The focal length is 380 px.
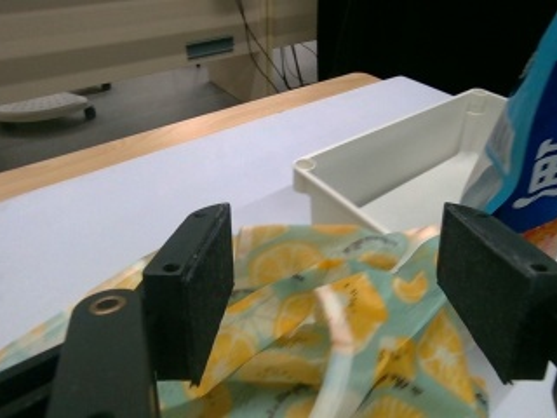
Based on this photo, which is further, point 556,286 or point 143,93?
point 143,93

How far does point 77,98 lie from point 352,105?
161.5 centimetres

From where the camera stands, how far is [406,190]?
0.417 meters

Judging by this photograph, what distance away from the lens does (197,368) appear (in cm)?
7.9

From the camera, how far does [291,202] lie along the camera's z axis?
40.0 centimetres

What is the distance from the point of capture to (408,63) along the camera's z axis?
1.460 m

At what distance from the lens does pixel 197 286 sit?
7.8 cm

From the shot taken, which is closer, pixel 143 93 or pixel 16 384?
pixel 16 384

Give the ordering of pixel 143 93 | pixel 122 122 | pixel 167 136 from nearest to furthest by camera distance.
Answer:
1. pixel 167 136
2. pixel 122 122
3. pixel 143 93

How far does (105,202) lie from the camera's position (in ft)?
1.316

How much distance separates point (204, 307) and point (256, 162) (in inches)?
15.15

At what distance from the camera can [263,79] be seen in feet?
5.800

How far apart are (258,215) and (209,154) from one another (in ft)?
0.443

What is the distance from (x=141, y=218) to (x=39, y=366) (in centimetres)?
32.9

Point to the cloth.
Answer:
(338,314)

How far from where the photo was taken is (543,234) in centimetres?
22.1

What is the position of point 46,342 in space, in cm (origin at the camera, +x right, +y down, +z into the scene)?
(-14.4, 8.3, 24.0)

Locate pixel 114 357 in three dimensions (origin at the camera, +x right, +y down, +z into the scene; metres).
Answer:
(-0.024, 0.022, 0.057)
